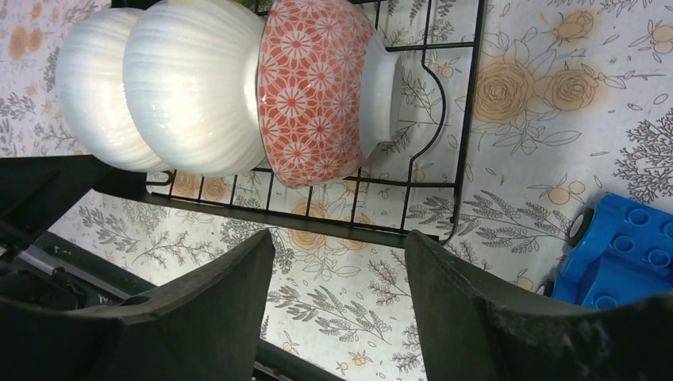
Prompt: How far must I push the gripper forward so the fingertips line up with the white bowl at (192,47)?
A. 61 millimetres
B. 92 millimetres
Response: B. 92 millimetres

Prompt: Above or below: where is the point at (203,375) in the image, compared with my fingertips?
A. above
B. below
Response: B. below

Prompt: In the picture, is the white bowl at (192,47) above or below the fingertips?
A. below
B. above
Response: B. above

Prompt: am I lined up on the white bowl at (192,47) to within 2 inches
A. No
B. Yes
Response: A. No

